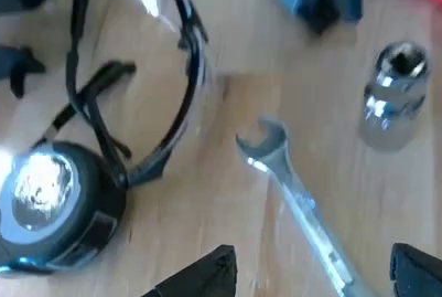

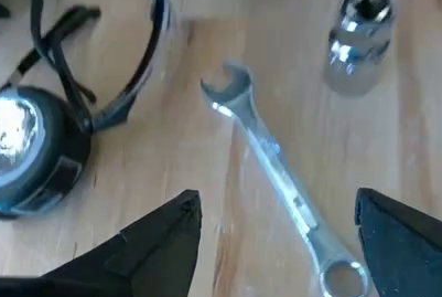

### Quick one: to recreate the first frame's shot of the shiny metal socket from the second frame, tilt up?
yes

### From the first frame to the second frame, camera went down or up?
down

